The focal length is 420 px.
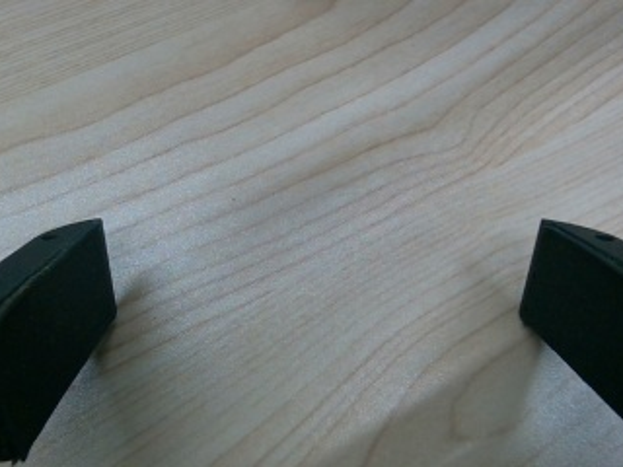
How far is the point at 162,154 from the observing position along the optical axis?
0.362ft

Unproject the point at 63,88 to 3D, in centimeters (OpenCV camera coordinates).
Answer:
(-7.1, -4.2, 11.6)

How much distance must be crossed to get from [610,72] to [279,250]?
11.9 centimetres

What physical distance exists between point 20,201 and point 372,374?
95mm

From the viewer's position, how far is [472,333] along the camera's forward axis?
0.100 meters

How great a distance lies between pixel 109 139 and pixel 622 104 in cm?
14.9

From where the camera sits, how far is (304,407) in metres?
0.091

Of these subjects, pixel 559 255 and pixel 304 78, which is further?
pixel 304 78

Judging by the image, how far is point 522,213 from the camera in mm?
113

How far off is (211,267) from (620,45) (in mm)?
150

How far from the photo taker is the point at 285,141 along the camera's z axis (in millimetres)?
117

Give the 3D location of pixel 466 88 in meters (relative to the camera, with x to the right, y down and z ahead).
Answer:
(0.046, -0.044, 0.131)

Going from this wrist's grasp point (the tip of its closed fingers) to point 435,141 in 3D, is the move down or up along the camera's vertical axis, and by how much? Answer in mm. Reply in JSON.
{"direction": "up", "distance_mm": 33}

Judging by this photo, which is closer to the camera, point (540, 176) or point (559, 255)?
point (559, 255)

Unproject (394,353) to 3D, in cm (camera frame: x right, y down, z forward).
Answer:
(1.8, 2.7, 9.6)

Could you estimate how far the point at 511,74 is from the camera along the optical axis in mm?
134

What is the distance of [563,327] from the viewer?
0.252 ft

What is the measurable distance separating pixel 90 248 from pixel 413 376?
72 millimetres

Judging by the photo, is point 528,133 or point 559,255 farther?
point 528,133

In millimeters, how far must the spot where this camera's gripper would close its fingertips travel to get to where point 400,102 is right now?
54

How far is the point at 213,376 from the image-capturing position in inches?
3.59

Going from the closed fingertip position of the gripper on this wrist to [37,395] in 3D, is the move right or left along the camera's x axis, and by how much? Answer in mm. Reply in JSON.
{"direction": "left", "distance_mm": 41}

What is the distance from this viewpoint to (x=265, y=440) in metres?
0.088

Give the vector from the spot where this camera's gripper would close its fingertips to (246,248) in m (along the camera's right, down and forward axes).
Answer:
(-0.018, -0.004, -0.011)
